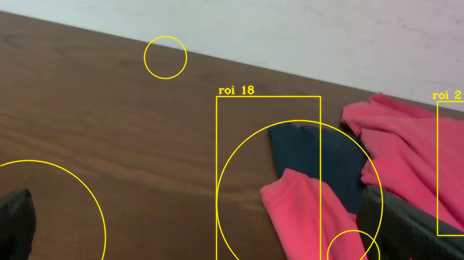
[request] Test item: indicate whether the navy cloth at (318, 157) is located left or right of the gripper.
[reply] I'd say right.
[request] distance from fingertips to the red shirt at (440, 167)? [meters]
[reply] Approximately 0.39 meters.
